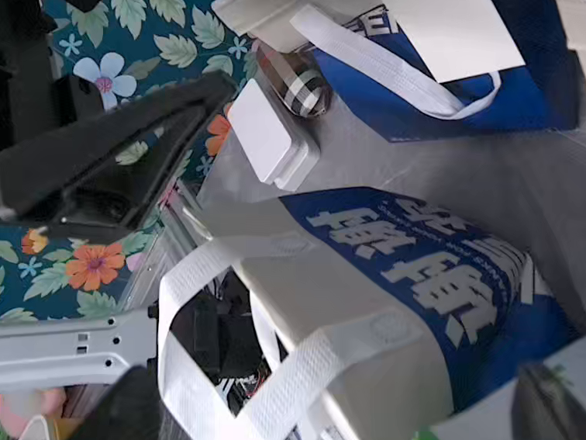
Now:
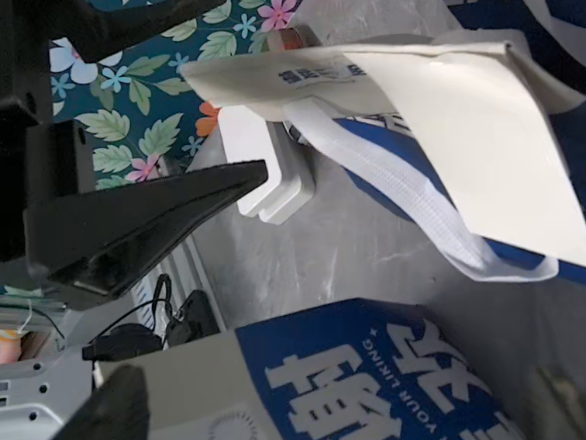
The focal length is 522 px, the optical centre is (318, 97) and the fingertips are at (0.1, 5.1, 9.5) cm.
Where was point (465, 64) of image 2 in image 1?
out of view
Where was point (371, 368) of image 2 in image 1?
[387, 218]
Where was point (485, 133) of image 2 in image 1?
out of view
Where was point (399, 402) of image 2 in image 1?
[412, 231]
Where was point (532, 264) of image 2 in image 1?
[483, 91]
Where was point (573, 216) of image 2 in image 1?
[502, 34]
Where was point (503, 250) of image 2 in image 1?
[462, 90]
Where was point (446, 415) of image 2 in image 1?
[450, 235]
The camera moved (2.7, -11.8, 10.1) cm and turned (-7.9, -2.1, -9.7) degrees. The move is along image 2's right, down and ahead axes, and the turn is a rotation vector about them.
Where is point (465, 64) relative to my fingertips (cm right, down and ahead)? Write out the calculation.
In image 1: out of view, so can't triangulate
Depth: about 18.2 cm
Right of the camera = (x - centre x) * depth / focal length = (465 - 318) * 18.2 / 522 = 5.1 cm
Down from the camera = (y - centre y) * depth / focal length = (64 - 97) * 18.2 / 522 = -1.2 cm
Offset = (right, down, depth) - fingertips = (5.1, -1.2, 18.2) - (0.1, 5.1, 9.5) = (5.0, -6.3, 8.7) cm
Is that point where the fingertips would close? no
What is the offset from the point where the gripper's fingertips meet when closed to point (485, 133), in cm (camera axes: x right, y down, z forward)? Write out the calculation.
In image 1: out of view, so can't triangulate
Depth: about 20.9 cm
Right of the camera = (x - centre x) * depth / focal length = (485 - 318) * 20.9 / 522 = 6.7 cm
Down from the camera = (y - centre y) * depth / focal length = (133 - 97) * 20.9 / 522 = 1.4 cm
Offset = (right, down, depth) - fingertips = (6.7, 1.4, 20.9) - (0.1, 5.1, 9.5) = (6.6, -3.7, 11.4) cm
Is that point where the fingertips would close? no
